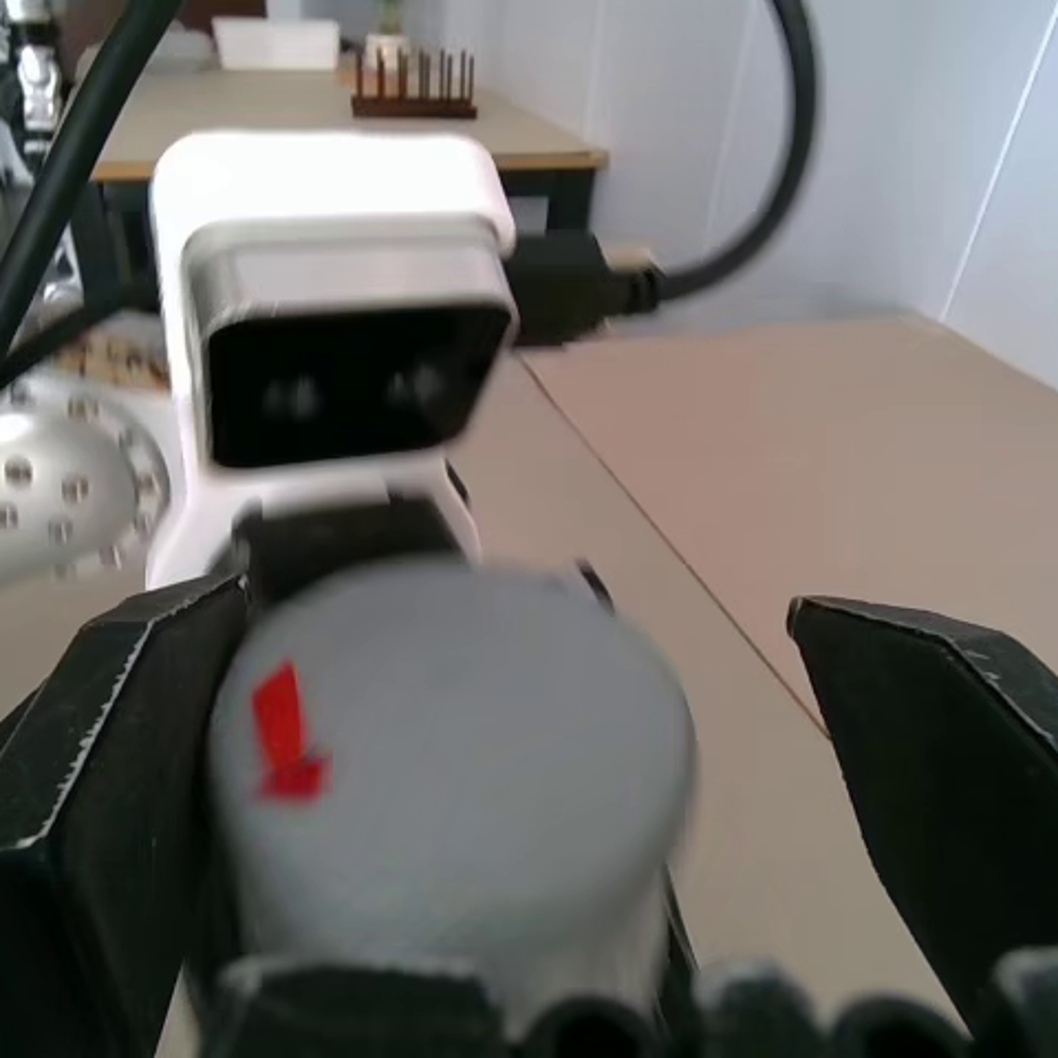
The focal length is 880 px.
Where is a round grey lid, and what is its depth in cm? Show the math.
Pixel: (501, 732)
Edge pixels: (210, 756), (692, 764)
Size in pixels = √((692 - 210)² + (764 - 756)²) = 482 px
Physical size ≈ 4.4 cm
Depth = focal length × physical size / size in pixels = 880 × 4.4 / 482 = 8.0 cm
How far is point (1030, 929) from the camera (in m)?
0.065
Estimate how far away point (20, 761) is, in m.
0.061
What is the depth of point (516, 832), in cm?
7.3
